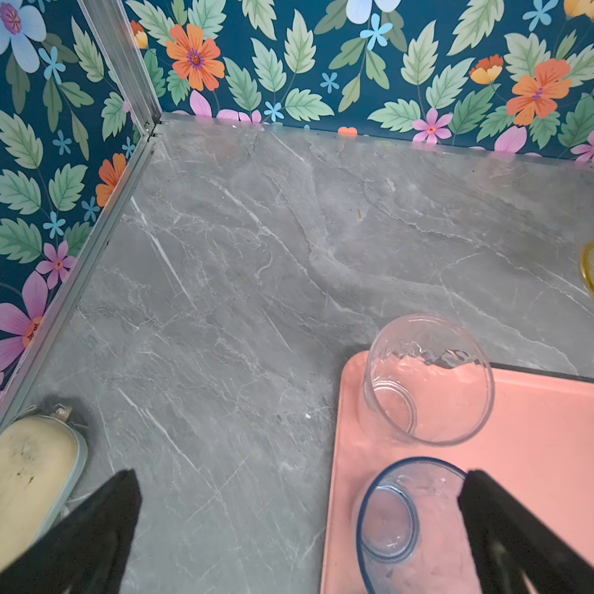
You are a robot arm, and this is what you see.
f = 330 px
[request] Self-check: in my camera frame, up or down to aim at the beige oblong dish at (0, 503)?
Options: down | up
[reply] down
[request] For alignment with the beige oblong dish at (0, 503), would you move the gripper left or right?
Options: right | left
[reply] left
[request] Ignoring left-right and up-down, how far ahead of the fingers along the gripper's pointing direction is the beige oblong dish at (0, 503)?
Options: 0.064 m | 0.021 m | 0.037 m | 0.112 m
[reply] 0.112 m
